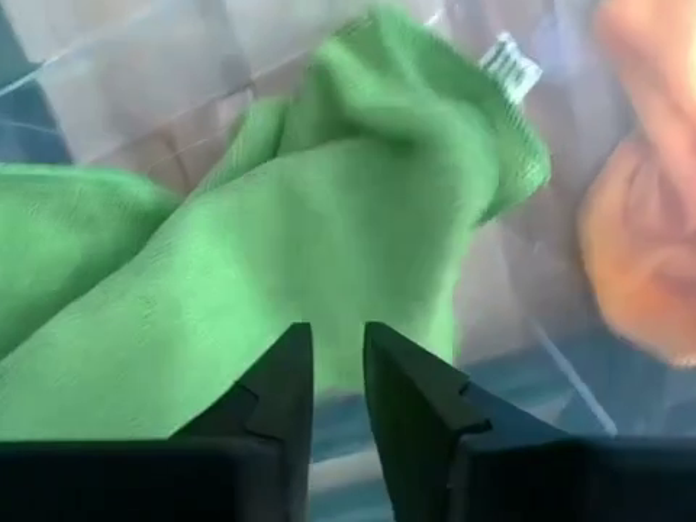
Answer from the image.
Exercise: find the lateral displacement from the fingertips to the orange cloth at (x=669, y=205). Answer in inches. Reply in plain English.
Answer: Measured sideways from the fingers, the position of the orange cloth at (x=669, y=205) is 5.8 in to the right.
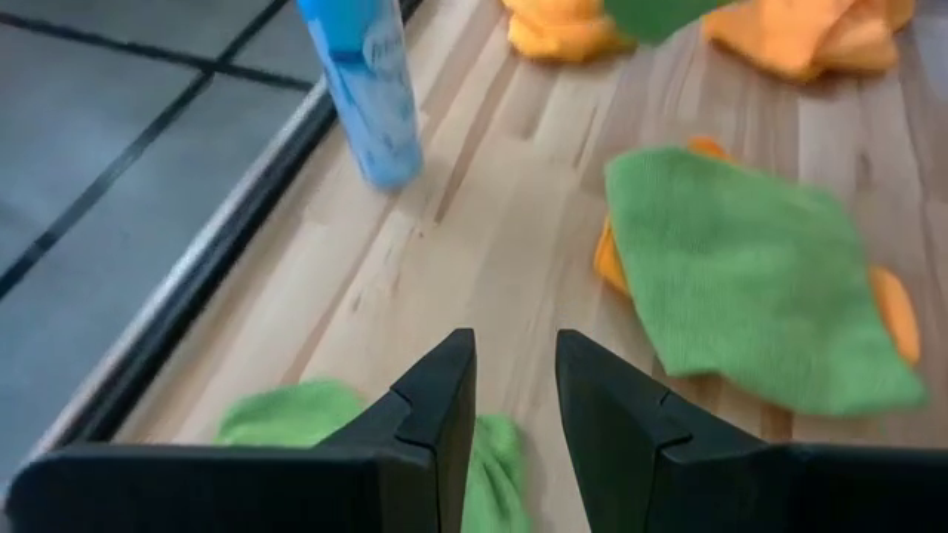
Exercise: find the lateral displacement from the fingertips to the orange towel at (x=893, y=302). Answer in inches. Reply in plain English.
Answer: Measured sideways from the fingers, the position of the orange towel at (x=893, y=302) is 10.6 in to the right.
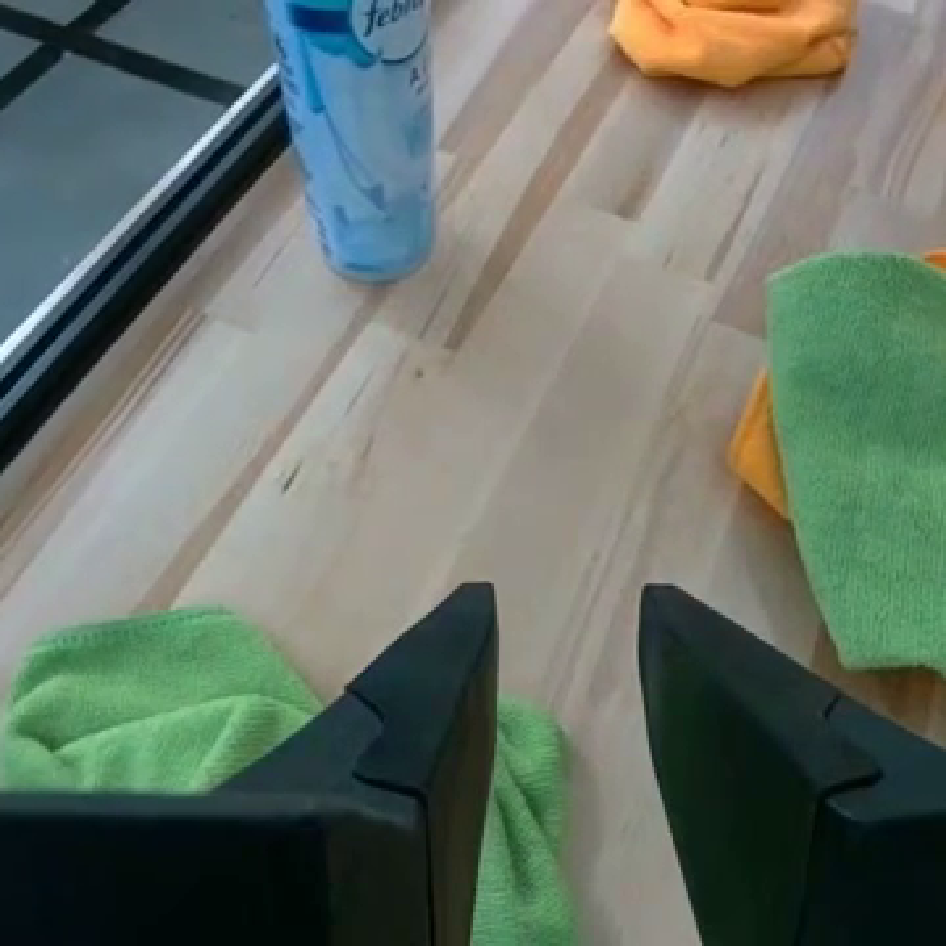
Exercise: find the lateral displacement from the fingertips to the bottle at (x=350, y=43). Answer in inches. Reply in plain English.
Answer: Measured sideways from the fingers, the position of the bottle at (x=350, y=43) is 2.5 in to the left.
